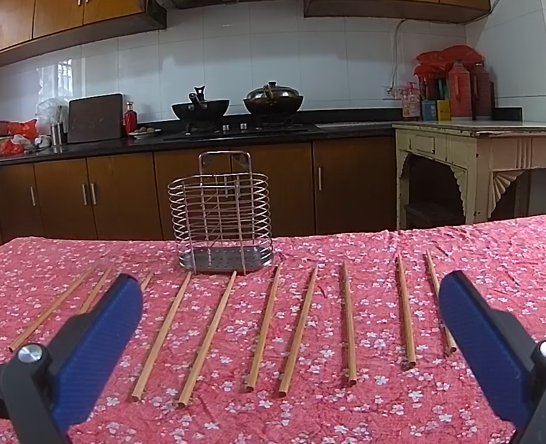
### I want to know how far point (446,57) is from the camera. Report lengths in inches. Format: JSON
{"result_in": 72.3}

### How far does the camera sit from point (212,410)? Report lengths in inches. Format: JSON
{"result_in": 10.3}

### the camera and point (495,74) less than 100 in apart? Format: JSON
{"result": true}

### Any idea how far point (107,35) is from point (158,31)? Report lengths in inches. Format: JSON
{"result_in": 13.6}

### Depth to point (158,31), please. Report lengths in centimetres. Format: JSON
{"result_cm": 198.1}

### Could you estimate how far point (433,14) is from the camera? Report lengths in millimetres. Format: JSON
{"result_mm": 1789}

